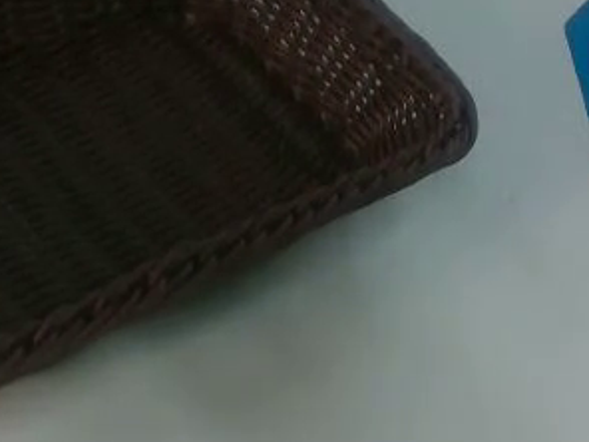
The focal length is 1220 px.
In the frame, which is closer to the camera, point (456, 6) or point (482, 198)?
point (482, 198)

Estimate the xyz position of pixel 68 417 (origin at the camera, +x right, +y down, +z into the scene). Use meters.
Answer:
(-0.086, 0.074, 0.454)

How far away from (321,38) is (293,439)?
0.637 feet

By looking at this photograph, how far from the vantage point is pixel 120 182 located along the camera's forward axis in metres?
0.522

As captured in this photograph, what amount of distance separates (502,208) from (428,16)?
5.33 inches

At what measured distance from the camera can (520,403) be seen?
51.0cm

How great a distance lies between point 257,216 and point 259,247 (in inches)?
0.52

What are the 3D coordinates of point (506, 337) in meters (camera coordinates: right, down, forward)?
(0.091, 0.051, 0.532)

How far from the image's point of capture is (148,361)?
0.480m

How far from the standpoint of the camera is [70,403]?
459 mm

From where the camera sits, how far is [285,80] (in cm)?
58.3

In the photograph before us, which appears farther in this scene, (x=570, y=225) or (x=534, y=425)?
(x=570, y=225)

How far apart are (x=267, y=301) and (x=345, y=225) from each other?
6.1cm

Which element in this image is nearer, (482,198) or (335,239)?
(335,239)

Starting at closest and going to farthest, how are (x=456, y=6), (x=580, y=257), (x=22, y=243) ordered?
(x=22, y=243)
(x=580, y=257)
(x=456, y=6)

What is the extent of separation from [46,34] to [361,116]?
0.480 feet

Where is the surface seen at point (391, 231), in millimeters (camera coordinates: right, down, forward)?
(44, 5, 558)

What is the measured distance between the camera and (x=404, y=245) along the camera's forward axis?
21.84 inches

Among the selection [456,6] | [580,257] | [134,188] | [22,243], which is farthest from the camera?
[456,6]

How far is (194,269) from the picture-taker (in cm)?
43.8

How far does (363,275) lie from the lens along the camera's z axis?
0.537 metres

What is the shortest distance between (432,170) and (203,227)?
0.098 meters

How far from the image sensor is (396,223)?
1.847ft
